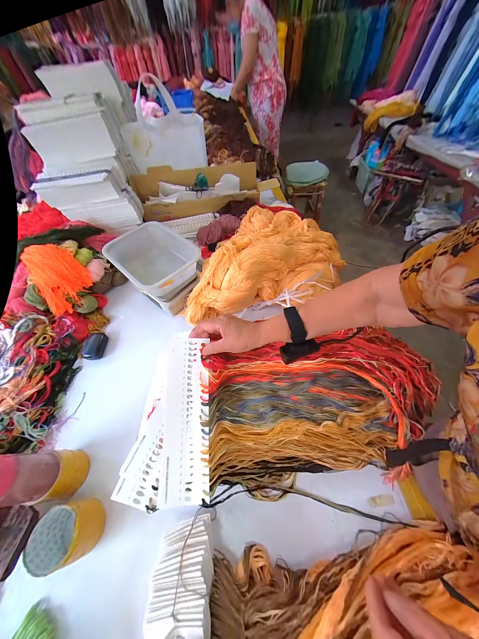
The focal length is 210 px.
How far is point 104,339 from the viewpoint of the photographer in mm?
611

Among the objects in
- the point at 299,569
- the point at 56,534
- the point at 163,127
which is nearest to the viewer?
the point at 299,569

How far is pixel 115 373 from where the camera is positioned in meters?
0.572

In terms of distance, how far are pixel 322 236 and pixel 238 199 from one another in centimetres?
41.8

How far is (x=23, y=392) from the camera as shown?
1.650 feet

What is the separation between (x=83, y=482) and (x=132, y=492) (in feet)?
0.481

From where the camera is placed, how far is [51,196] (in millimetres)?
700

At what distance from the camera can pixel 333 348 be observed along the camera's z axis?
1.492 feet

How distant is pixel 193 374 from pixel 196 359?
0.028m

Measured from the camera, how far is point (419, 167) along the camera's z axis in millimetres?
1876

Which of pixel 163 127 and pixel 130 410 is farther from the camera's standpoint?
pixel 163 127

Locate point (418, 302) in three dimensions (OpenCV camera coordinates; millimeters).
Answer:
(203, -19, 237)

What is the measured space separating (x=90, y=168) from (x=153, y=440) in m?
0.900

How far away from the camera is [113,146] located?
70.2 cm

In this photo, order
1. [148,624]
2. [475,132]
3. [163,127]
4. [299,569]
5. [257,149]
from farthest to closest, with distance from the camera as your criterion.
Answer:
[475,132] > [257,149] > [163,127] > [299,569] > [148,624]

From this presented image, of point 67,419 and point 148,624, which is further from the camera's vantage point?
point 67,419

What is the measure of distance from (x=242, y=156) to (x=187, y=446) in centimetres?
136.8

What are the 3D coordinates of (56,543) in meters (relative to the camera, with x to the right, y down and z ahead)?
(-0.329, 0.403, 0.375)

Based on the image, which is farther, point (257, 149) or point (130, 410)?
point (257, 149)

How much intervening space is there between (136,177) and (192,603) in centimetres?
114.5

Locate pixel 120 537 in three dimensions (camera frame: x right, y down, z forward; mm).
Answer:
(-222, 407, 389)

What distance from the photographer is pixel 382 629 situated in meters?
0.191

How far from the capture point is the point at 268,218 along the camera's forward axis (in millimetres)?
775
